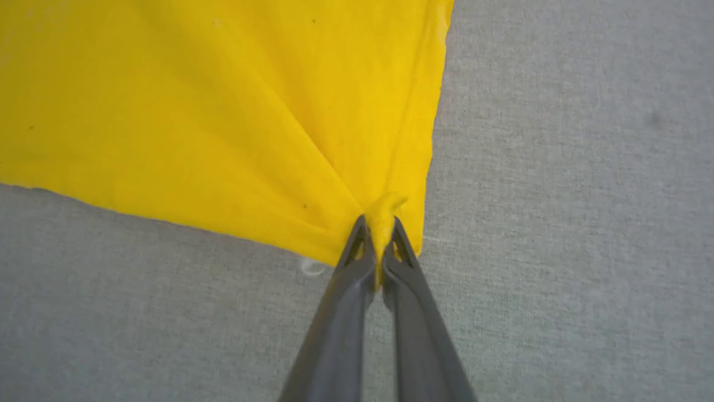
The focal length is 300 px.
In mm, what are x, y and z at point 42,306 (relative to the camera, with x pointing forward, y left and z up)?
(164, 177, -59)

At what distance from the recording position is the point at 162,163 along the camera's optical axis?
17.0 centimetres

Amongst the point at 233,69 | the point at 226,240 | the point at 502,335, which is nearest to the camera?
the point at 502,335

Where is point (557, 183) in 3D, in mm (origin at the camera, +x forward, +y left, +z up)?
(142, -100, 9)

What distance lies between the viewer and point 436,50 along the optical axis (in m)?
0.168

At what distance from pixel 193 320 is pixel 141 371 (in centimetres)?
3.7

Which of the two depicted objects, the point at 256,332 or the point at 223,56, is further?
the point at 223,56

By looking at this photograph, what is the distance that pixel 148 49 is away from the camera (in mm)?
191

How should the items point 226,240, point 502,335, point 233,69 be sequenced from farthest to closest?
point 233,69, point 226,240, point 502,335

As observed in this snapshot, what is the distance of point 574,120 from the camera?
152mm

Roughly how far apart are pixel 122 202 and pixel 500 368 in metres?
0.210

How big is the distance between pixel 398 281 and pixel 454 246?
7.1 cm

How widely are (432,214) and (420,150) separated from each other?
3.4cm

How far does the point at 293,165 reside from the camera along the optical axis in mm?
158

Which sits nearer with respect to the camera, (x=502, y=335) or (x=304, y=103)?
(x=502, y=335)

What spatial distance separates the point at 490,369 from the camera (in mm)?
125

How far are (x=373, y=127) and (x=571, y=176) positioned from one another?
0.337 feet

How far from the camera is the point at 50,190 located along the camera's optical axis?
7.02 inches

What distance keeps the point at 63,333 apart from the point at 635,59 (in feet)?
1.176

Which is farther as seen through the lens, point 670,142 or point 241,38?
point 241,38

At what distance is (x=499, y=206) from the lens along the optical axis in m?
0.142

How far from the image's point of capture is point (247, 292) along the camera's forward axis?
147 mm

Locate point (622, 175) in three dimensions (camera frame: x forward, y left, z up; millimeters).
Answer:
(141, -133, 13)
